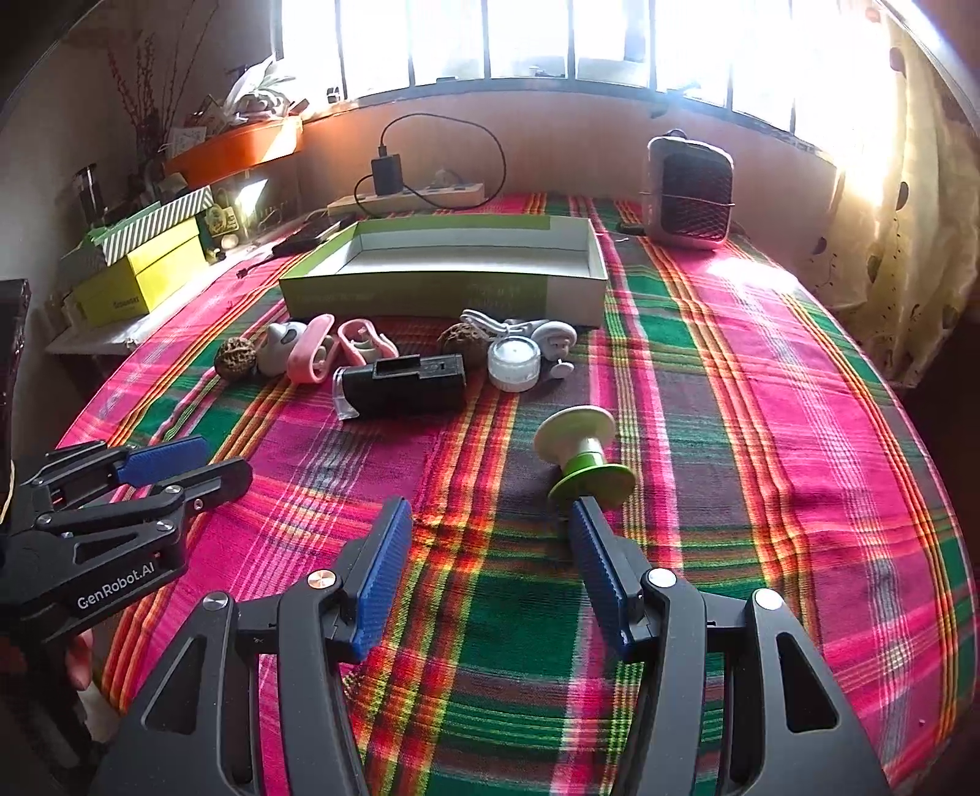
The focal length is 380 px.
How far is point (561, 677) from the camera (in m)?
0.097
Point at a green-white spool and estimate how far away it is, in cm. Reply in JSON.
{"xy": [585, 457], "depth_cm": 13.2}
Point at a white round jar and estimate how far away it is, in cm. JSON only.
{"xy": [515, 363], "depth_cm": 18.7}
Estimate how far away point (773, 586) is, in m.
0.105
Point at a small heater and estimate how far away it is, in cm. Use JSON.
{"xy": [689, 193], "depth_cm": 32.2}
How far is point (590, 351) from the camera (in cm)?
22.1
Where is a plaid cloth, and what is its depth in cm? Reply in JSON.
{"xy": [765, 429], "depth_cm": 16.7}
